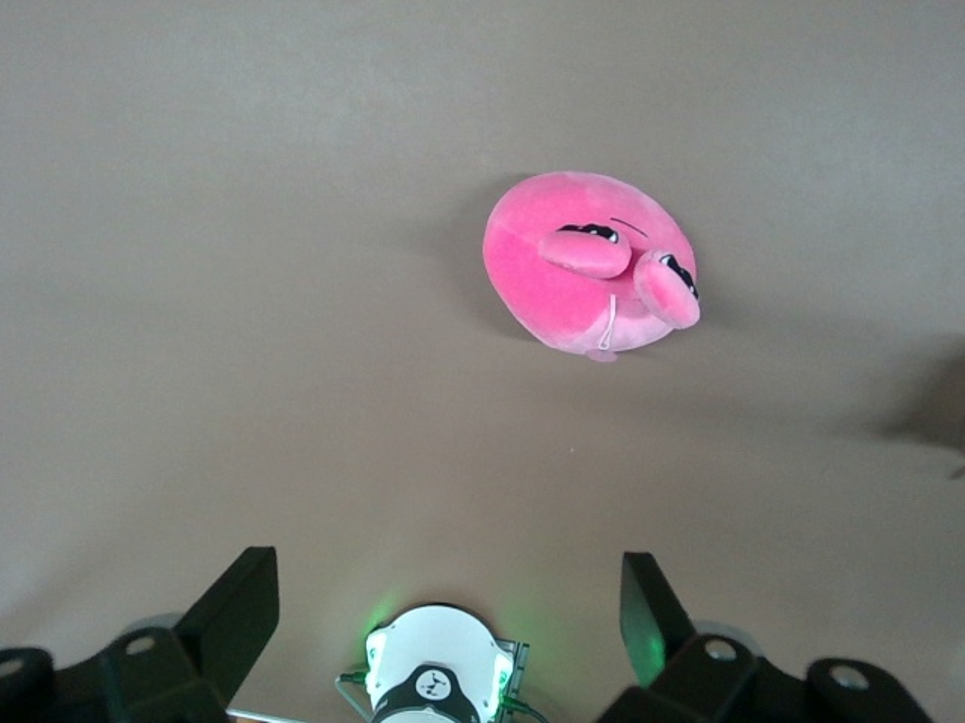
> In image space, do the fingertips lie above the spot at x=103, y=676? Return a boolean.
True
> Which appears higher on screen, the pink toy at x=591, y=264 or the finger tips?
The pink toy at x=591, y=264
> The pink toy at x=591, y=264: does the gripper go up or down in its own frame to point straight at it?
up
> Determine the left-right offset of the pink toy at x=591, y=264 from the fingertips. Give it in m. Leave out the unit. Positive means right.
0.079
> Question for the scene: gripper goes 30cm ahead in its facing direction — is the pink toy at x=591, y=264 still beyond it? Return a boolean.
False
